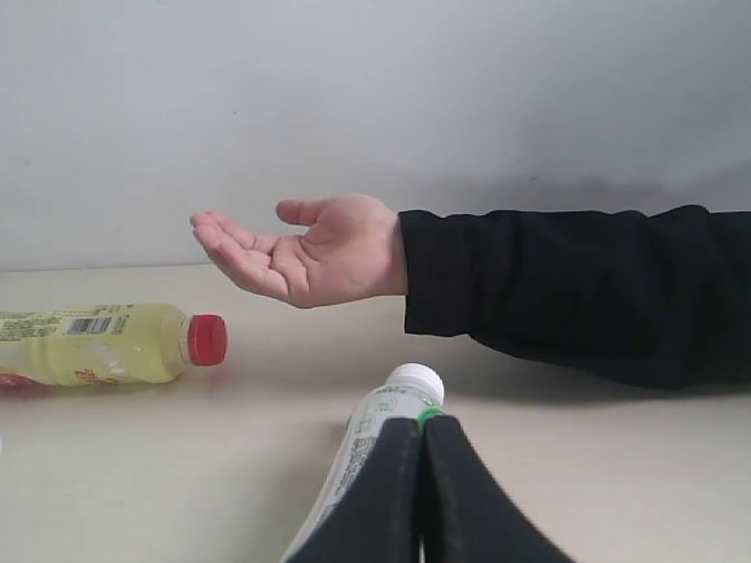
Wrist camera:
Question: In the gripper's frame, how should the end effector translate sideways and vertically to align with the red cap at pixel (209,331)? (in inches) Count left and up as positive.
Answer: (6.1, -5.2)

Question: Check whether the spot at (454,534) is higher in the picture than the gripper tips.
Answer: no

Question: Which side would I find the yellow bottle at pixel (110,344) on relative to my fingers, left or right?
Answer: left

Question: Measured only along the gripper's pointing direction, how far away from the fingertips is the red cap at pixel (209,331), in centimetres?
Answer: 35.4

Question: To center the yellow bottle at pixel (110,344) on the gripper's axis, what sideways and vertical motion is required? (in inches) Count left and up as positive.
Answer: (8.7, -5.3)

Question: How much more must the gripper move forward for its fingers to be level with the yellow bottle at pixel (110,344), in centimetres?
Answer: 33.4

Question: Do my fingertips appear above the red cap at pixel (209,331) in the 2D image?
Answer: no

